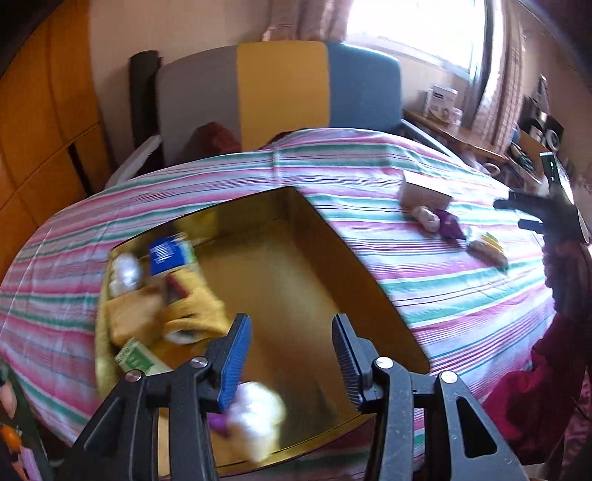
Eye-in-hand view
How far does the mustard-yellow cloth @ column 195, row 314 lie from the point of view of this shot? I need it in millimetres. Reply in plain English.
Roughly 187 millimetres from the viewpoint.
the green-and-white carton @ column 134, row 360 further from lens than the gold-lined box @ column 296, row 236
no
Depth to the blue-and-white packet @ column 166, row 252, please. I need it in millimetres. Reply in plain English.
Roughly 243 millimetres from the viewpoint.
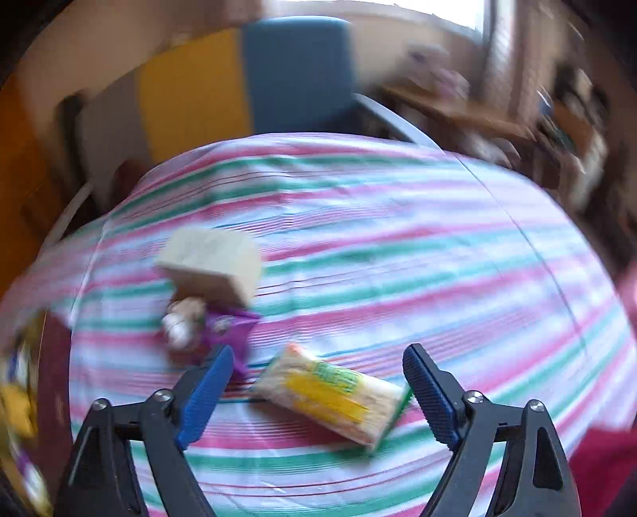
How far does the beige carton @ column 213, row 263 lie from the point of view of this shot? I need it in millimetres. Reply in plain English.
Roughly 199 millimetres from the viewpoint.
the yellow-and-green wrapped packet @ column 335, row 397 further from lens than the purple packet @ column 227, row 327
no
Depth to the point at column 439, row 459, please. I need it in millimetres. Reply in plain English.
Roughly 130 millimetres from the viewpoint.
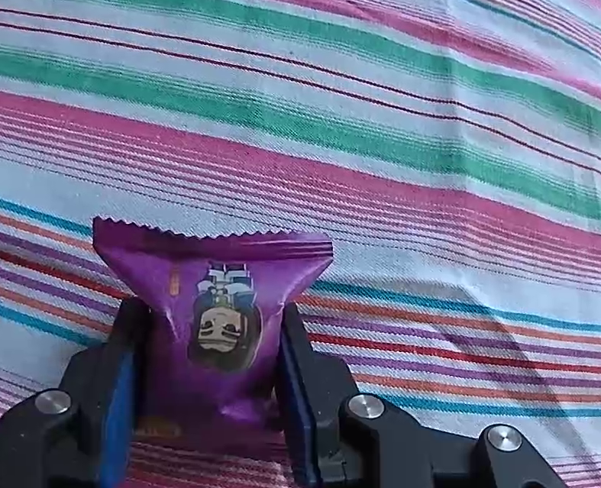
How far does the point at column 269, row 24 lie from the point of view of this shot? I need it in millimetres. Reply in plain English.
Roughly 166 millimetres from the viewpoint.
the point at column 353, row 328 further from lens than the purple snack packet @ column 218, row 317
yes
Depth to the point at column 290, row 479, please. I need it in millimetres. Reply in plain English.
Roughly 115 millimetres from the viewpoint.
